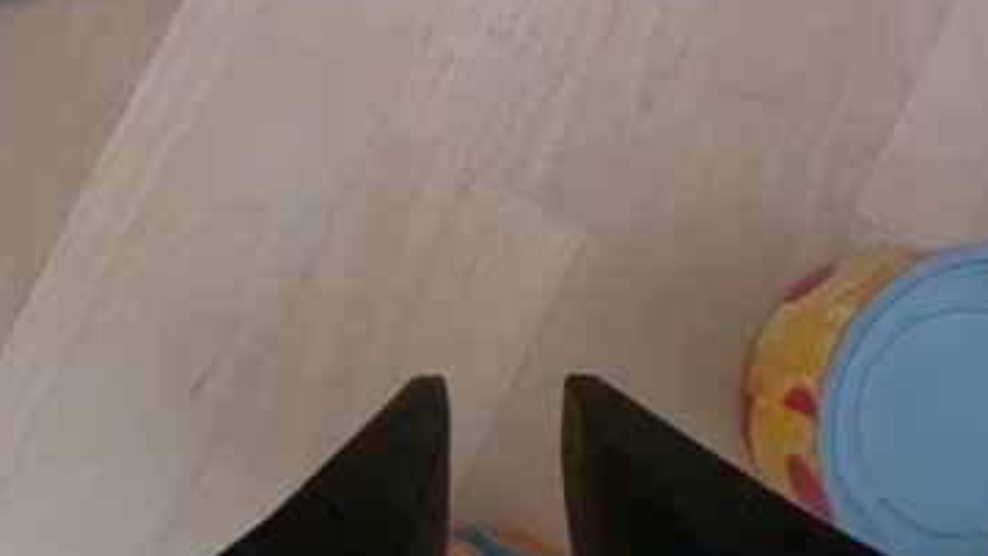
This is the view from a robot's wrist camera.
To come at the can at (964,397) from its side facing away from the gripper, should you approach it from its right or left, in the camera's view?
right

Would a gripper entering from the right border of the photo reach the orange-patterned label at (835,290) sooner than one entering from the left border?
yes

